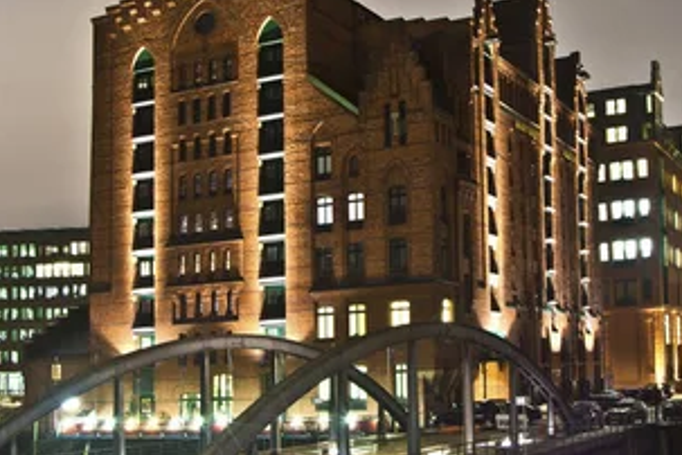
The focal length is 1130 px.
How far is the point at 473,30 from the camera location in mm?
76508

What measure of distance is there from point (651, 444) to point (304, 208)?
90.7 ft

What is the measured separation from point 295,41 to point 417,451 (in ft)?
136

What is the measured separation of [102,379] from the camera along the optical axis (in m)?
38.7

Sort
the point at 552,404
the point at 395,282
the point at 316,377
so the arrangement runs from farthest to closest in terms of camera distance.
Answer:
the point at 395,282 > the point at 552,404 > the point at 316,377

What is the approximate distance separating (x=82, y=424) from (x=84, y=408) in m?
2.69

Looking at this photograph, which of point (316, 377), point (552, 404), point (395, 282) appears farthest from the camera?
point (395, 282)

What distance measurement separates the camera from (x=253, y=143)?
3076 inches

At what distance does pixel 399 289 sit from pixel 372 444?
16.5 m

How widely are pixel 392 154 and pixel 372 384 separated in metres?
25.9

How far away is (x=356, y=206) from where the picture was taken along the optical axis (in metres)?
73.8

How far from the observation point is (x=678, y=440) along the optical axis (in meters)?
60.5

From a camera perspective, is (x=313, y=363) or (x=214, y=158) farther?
(x=214, y=158)

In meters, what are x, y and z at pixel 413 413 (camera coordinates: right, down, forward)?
(2.66, 6.86, 41.67)

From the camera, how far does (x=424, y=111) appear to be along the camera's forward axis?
70495mm

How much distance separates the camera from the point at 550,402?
56.2 m

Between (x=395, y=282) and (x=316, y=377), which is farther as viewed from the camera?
(x=395, y=282)

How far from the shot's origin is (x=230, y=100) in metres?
79.6

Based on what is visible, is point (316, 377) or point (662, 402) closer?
point (316, 377)

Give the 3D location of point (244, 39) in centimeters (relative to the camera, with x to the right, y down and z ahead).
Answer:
(-677, -1316, 7906)

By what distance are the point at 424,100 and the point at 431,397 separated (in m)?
18.4

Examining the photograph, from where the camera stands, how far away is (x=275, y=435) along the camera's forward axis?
170ft

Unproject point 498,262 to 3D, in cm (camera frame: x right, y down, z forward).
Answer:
(1102, 243, 7865)
